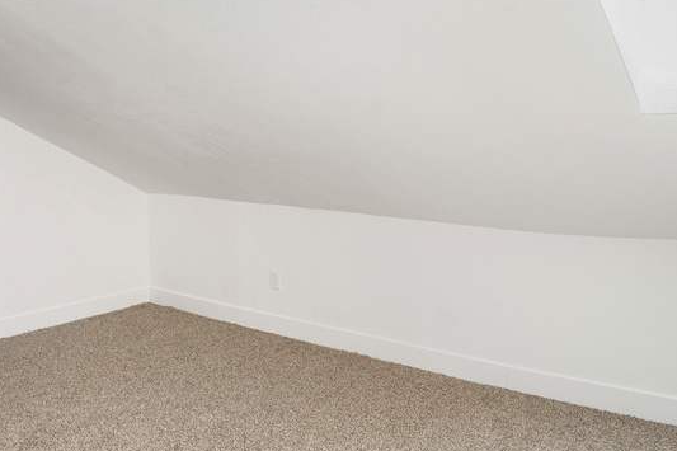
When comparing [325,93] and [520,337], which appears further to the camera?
[520,337]

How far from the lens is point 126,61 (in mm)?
2602

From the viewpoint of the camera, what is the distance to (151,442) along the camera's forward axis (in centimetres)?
268

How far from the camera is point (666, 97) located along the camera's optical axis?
181 cm

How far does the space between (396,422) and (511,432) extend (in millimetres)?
454

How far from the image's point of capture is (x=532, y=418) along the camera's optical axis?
279 centimetres

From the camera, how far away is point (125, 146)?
377 centimetres

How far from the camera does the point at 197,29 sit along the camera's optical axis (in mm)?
2163

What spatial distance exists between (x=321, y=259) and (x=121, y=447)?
1.48 meters

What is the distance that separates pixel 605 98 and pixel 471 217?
127cm

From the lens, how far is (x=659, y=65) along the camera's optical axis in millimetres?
1759

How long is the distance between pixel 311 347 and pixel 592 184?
1941 millimetres

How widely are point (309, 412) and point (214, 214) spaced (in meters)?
1.77

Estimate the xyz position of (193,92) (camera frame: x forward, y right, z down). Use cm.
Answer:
(267, -58, -54)

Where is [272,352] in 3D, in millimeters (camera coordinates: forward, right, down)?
(3697, -351, 674)

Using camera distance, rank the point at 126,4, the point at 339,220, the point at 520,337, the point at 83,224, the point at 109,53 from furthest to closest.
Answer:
1. the point at 83,224
2. the point at 339,220
3. the point at 520,337
4. the point at 109,53
5. the point at 126,4

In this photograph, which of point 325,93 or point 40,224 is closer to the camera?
point 325,93

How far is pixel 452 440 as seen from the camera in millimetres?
2622

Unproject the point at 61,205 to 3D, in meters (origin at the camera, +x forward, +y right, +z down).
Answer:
(4.26, -1.74, -0.14)

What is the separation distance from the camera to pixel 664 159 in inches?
81.1

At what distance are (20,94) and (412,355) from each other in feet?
7.84

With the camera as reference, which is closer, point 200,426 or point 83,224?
point 200,426

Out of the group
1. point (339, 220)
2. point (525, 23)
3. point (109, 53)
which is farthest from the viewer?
point (339, 220)
